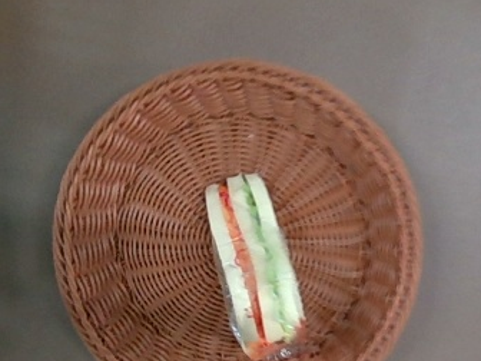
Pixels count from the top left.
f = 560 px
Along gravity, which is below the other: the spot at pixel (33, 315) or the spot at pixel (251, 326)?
The spot at pixel (33, 315).
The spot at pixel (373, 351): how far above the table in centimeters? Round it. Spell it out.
Six centimetres.
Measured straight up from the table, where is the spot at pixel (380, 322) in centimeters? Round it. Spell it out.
Five centimetres.
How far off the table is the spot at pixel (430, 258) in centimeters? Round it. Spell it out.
Zero centimetres.
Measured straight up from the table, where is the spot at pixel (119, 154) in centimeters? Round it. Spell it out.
Three centimetres.
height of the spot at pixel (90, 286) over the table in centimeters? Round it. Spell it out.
Four centimetres.
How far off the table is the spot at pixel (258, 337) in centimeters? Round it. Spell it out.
Eleven centimetres.
